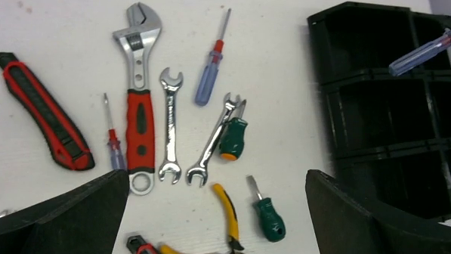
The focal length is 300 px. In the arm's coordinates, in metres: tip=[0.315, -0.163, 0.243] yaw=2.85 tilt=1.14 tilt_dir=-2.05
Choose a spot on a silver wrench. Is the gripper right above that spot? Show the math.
Silver wrench: pixel (171, 85)
Spot straight below the gripper: (147, 195)
Gap right in the image ≈ 0.022 m
Gap up in the image ≈ 0.149 m
Image right, in the arm's axes = (cos(yaw), sin(yaw)) = (cos(2.85), sin(2.85)) = (-0.958, 0.287)
Image up, in the arm's axes = (-sin(yaw), cos(yaw)) = (-0.287, -0.958)
Move = gap right × image right + gap up × image up = 0.022 × (-0.958, 0.287) + 0.149 × (-0.287, -0.958) = (-0.064, -0.136) m
Target = tip + move = (0.315, -0.163) + (-0.064, -0.136) = (0.251, -0.299) m
Length of the move = √((-0.064)² + (-0.136)²) = 0.150 m
Lined up (within 0.02 m)? 0.150 ≥ 0.02, so no
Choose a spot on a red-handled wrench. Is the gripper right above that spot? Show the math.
Red-handled wrench: pixel (137, 38)
Spot straight below the gripper: (147, 195)
Gap right in the image ≈ -0.027 m
Gap up in the image ≈ 0.201 m
Image right, in the arm's axes = (cos(yaw), sin(yaw)) = (cos(2.85), sin(2.85)) = (-0.958, 0.287)
Image up, in the arm's axes = (-sin(yaw), cos(yaw)) = (-0.287, -0.958)
Move = gap right × image right + gap up × image up = -0.027 × (-0.958, 0.287) + 0.201 × (-0.287, -0.958) = (-0.032, -0.200) m
Target = tip + move = (0.315, -0.163) + (-0.032, -0.200) = (0.283, -0.363) m
Length of the move = √((-0.032)² + (-0.200)²) = 0.203 m
Lined up (within 0.02 m)? 0.203 ≥ 0.02, so no
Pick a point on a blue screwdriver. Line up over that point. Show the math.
Blue screwdriver: pixel (209, 74)
Spot straight below the gripper: (147, 195)
Gap right in the image ≈ 0.073 m
Gap up in the image ≈ 0.169 m
Image right, in the arm's axes = (cos(yaw), sin(yaw)) = (cos(2.85), sin(2.85)) = (-0.958, 0.287)
Image up, in the arm's axes = (-sin(yaw), cos(yaw)) = (-0.287, -0.958)
Move = gap right × image right + gap up × image up = 0.073 × (-0.958, 0.287) + 0.169 × (-0.287, -0.958) = (-0.118, -0.141) m
Target = tip + move = (0.315, -0.163) + (-0.118, -0.141) = (0.197, -0.304) m
Length of the move = √((-0.118)² + (-0.141)²) = 0.184 m
Lined up already (within 0.02 m)? 0.184 ≥ 0.02, so no
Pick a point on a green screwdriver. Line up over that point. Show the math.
Green screwdriver: pixel (272, 224)
Spot straight below the gripper: (147, 195)
Gap right in the image ≈ 0.162 m
Gap up in the image ≈ -0.036 m
Image right, in the arm's axes = (cos(yaw), sin(yaw)) = (cos(2.85), sin(2.85)) = (-0.958, 0.287)
Image up, in the arm's axes = (-sin(yaw), cos(yaw)) = (-0.287, -0.958)
Move = gap right × image right + gap up × image up = 0.162 × (-0.958, 0.287) + (-0.036) × (-0.287, -0.958) = (-0.145, 0.081) m
Target = tip + move = (0.315, -0.163) + (-0.145, 0.081) = (0.170, -0.082) m
Length of the move = √((-0.145)² + 0.081²) = 0.166 m
Lined up already (within 0.02 m)? 0.166 ≥ 0.02, so no
